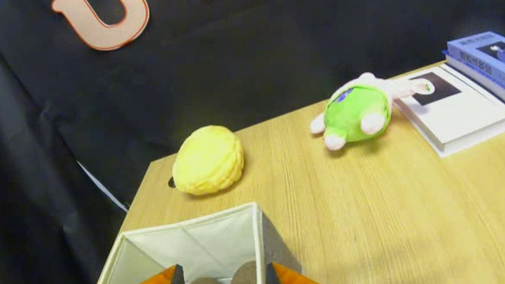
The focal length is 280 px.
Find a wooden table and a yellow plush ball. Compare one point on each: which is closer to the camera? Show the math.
Wooden table: at (438, 236), depth ≈ 27.6 cm
Yellow plush ball: at (206, 160), depth ≈ 55.3 cm
Depths: 27.6 < 55.3
Closer: wooden table
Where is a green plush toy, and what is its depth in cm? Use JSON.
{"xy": [355, 112], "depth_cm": 43.8}
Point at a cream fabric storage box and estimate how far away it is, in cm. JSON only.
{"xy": [214, 223], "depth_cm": 28.2}
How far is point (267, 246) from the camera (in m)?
0.24
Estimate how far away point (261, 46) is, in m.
0.70
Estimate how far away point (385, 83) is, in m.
0.45
